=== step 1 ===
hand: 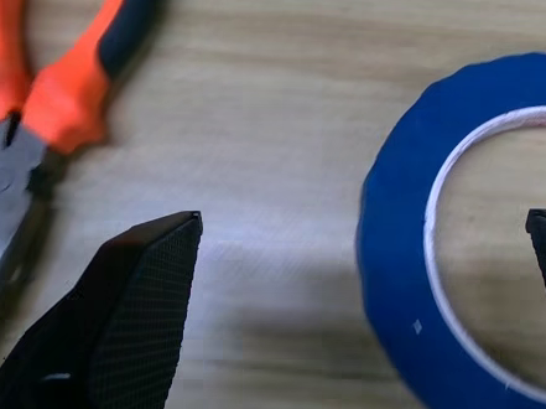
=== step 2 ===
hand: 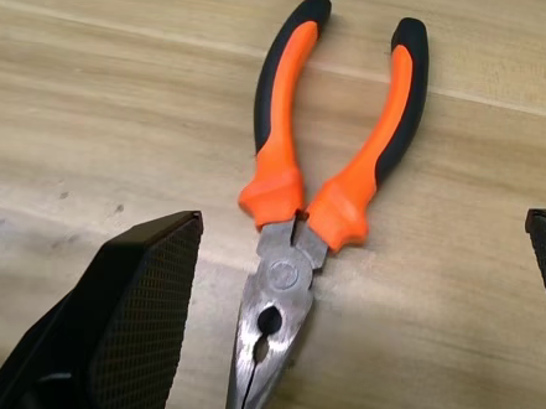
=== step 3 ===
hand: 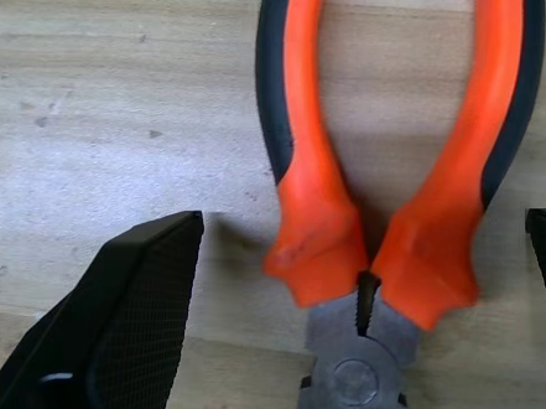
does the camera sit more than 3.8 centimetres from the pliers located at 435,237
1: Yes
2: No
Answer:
1
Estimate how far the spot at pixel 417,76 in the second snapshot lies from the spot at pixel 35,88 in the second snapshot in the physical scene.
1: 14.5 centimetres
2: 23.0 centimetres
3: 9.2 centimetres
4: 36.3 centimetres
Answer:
1
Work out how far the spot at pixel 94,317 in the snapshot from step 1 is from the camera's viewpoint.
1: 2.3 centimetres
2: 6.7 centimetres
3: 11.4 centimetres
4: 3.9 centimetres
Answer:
2
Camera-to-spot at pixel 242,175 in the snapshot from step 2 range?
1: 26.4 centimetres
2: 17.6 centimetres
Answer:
2
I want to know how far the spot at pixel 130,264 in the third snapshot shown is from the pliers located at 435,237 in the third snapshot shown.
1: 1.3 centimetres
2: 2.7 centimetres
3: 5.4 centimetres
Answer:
3
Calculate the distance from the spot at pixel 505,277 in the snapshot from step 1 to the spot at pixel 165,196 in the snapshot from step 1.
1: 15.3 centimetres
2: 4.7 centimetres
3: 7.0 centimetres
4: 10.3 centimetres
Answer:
4
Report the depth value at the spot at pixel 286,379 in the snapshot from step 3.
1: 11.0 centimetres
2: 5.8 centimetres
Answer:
1
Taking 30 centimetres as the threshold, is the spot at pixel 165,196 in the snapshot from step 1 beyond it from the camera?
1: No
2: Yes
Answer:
1
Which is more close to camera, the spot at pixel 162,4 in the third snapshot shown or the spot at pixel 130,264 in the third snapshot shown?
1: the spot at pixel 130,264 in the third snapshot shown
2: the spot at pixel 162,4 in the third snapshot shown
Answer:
1
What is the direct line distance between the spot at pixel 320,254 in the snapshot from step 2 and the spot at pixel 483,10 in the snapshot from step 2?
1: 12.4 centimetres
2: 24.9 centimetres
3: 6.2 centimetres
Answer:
1
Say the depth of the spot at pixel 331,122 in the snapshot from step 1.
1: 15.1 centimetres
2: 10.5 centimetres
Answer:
1
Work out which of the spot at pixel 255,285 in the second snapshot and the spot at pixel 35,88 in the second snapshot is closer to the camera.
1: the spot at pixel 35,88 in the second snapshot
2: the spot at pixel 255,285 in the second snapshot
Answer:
2
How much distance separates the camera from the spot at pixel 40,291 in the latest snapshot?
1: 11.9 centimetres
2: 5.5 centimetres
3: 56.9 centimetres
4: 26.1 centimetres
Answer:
1
